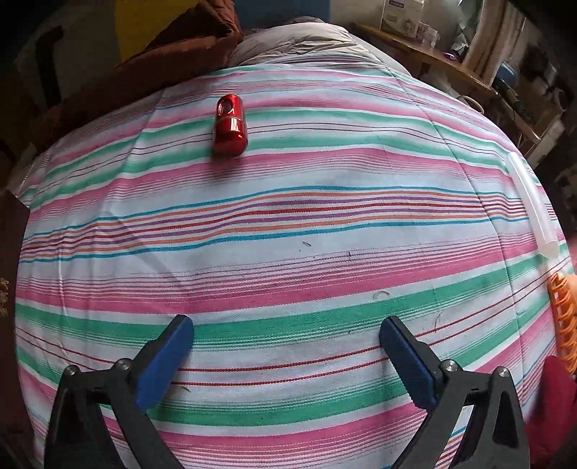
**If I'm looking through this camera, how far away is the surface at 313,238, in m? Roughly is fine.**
Maybe 0.13 metres.

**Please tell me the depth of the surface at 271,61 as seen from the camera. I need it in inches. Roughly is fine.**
10 inches from the camera.

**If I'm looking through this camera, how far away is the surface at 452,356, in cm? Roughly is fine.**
Maybe 10 centimetres.

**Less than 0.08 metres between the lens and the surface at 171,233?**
no

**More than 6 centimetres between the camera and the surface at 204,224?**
yes

